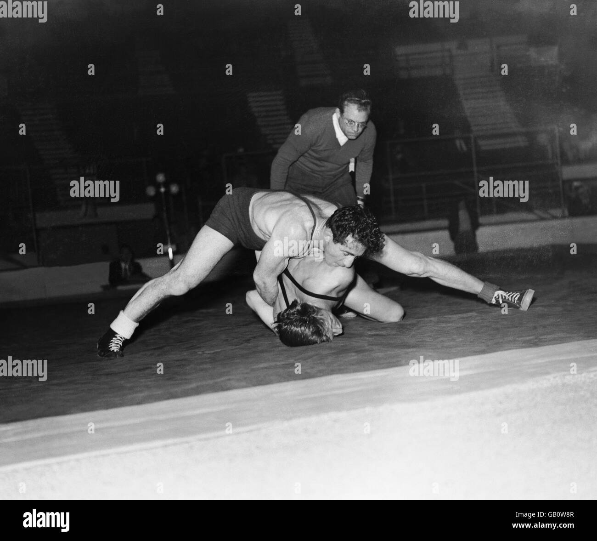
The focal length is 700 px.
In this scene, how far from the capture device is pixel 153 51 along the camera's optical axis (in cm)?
1167

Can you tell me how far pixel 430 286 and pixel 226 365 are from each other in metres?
2.48

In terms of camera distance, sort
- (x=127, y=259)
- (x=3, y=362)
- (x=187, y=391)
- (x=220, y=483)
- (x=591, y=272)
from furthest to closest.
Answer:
(x=127, y=259) → (x=591, y=272) → (x=3, y=362) → (x=187, y=391) → (x=220, y=483)

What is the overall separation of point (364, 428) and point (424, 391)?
0.29 metres

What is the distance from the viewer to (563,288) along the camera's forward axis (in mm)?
4734

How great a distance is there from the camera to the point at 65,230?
28.2ft

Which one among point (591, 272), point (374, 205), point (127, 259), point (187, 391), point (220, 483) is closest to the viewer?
point (220, 483)

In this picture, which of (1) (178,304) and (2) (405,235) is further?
(2) (405,235)

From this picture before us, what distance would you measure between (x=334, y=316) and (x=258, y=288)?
46 cm

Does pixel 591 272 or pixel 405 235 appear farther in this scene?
pixel 405 235

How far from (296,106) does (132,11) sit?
306 cm

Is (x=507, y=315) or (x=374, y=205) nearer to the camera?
(x=507, y=315)

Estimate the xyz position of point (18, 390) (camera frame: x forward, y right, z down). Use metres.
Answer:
(3.17, -1.27, 0.54)

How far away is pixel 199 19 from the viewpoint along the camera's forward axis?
12.0 metres

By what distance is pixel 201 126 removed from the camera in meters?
11.0

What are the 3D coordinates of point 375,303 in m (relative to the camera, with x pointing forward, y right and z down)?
(4.00, 0.44, 0.19)

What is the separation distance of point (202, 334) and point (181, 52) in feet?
28.6

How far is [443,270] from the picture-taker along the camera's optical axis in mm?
3600

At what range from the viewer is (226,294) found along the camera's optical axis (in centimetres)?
601

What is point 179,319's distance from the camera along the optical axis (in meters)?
4.80

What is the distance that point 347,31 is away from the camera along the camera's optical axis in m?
11.9

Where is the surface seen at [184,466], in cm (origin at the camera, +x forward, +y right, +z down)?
(223, -36, 62)

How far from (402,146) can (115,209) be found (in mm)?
4709
